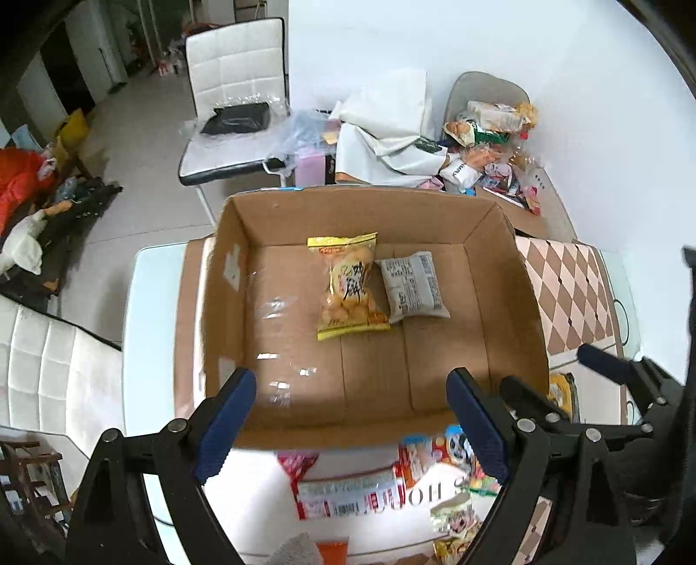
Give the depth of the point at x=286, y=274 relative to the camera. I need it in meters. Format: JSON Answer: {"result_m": 0.331}
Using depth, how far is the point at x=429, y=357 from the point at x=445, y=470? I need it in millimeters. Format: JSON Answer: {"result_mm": 156}
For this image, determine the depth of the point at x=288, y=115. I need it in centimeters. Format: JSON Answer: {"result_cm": 83.5}
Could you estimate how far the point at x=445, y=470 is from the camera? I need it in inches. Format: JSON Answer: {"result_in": 10.9}
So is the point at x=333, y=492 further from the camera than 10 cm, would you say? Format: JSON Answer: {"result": true}
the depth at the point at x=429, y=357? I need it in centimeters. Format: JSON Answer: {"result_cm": 31.7}
